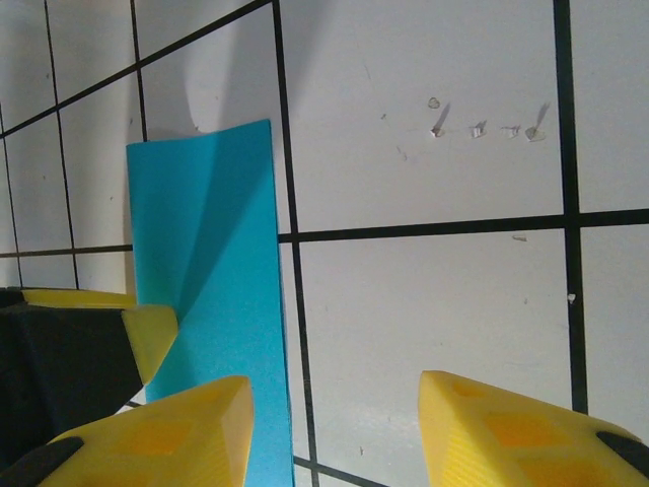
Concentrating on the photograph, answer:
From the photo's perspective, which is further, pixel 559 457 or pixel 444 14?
pixel 444 14

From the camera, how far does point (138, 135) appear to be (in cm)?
22.5

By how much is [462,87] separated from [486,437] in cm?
10.4

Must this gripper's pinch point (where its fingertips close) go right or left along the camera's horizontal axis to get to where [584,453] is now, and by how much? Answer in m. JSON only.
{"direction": "right", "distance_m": 0.036}

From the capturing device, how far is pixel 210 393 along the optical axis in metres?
0.081

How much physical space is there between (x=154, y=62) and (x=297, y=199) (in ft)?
0.394

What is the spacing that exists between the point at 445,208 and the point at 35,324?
0.503 feet

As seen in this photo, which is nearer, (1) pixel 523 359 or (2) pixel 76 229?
(1) pixel 523 359

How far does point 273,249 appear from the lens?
0.176 m

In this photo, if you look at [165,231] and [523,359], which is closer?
[523,359]

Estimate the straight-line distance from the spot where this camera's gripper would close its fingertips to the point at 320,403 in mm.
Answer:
82

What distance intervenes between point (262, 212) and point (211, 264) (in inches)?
1.71

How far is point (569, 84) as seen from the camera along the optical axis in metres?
0.110

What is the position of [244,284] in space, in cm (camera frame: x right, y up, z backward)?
(-3.7, -1.7, -18.7)

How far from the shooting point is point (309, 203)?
0.163 metres

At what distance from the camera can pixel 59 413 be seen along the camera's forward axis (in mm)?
151

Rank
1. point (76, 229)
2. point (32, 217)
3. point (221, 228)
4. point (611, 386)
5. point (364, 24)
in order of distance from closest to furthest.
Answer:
point (611, 386) < point (364, 24) < point (221, 228) < point (76, 229) < point (32, 217)

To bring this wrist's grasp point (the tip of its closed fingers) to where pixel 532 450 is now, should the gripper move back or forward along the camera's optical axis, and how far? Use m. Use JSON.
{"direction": "back", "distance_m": 0.034}

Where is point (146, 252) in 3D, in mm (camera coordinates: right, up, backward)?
(-101, -2, -228)

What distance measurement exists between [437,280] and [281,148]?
0.084 meters

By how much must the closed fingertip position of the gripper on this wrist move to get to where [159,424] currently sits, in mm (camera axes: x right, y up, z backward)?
(-31, 3, 23)

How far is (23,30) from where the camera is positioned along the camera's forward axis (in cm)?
29.3

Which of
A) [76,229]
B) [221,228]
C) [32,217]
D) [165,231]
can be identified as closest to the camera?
[221,228]

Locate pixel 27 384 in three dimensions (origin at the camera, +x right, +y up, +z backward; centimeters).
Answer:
(-11.2, -5.1, -14.9)

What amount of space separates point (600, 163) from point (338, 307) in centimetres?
9.9

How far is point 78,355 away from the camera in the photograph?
15.6 centimetres

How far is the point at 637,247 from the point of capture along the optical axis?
0.105m
